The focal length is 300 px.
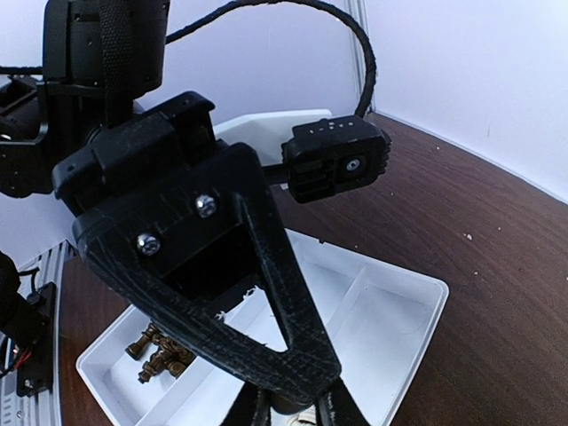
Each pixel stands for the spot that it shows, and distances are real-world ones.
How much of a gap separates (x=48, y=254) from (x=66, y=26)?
55.6 cm

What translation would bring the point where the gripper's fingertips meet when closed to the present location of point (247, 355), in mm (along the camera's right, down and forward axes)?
(-12, -17, -21)

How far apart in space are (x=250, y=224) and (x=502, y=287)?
300 mm

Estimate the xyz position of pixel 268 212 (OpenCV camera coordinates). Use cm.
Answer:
(-0.6, 0.1, 9.1)

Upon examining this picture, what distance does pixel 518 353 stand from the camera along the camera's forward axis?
200 millimetres

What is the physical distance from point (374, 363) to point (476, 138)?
43.3cm

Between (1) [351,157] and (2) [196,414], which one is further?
(2) [196,414]

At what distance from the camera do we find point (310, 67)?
58.1 centimetres

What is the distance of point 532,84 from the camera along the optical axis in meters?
0.314

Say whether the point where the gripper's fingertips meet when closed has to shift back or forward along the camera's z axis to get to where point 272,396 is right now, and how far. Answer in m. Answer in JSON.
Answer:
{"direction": "back", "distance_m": 0.022}

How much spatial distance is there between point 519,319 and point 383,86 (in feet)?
1.783

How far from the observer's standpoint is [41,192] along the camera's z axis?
14.0cm

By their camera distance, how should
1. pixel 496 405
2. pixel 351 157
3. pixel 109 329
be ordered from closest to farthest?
1. pixel 351 157
2. pixel 496 405
3. pixel 109 329

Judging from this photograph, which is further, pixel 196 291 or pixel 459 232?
pixel 459 232

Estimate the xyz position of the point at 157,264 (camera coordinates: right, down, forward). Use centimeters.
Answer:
(-4.0, 1.6, 8.5)

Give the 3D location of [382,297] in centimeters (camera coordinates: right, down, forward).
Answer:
(9.4, 8.7, 28.3)

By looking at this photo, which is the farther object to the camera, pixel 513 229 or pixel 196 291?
pixel 513 229

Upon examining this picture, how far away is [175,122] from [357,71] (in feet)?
2.143

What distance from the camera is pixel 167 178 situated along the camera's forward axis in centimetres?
9.1

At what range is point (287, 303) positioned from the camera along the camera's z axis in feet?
0.261

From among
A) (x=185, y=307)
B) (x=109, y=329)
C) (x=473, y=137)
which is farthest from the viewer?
(x=473, y=137)

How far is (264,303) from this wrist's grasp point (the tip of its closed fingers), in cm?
21.9

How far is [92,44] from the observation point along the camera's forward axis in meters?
0.103

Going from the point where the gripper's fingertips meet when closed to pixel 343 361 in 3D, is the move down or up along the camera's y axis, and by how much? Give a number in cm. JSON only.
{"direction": "down", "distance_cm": 7.9}

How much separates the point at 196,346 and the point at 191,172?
0.052 metres

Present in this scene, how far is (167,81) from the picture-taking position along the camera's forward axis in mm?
454

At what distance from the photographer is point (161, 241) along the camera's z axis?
3.29 inches
